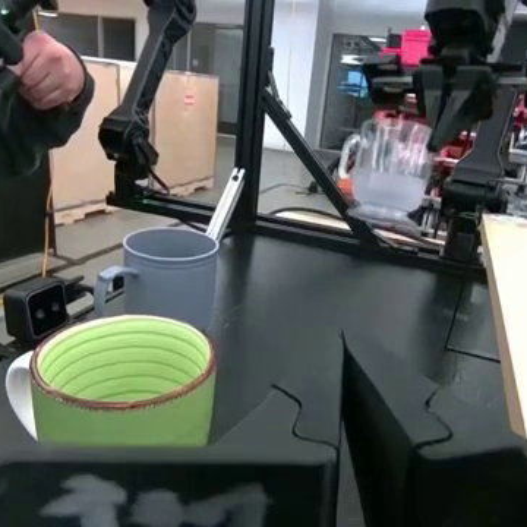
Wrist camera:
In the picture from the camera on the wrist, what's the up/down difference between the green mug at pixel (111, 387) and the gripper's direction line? 4.1 inches down
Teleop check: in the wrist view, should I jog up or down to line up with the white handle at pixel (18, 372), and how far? 3.8 inches down
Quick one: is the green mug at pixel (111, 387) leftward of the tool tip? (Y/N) Y
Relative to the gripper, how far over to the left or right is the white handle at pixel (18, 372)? 6.6 inches to the left
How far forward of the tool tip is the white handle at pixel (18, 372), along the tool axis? 5.3 inches
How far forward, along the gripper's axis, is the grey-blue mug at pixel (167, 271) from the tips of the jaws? 11.8 inches
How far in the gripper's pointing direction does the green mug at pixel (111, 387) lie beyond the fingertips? 5.2 inches
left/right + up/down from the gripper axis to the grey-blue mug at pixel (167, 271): 4.8 inches to the left; 3.9 inches down
